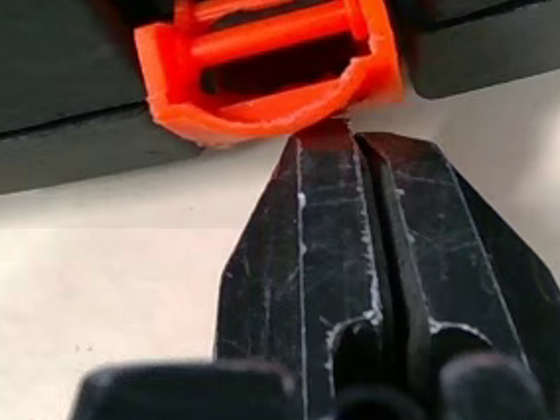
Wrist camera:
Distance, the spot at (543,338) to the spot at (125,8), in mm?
52 millimeters.

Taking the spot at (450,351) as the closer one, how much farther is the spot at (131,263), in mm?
62 millimeters.

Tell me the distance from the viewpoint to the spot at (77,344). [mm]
127 millimeters.

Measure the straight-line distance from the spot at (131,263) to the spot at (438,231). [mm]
63 millimeters.

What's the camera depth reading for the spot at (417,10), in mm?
88 millimeters.

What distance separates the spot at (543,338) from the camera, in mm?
66 millimeters.

